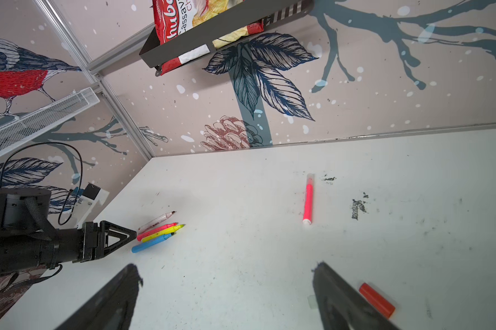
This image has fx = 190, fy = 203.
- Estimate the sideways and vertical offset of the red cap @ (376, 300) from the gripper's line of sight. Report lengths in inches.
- Right: 8.0 in, then down: 7.1 in
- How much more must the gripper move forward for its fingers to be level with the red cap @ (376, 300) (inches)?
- 3.4 in
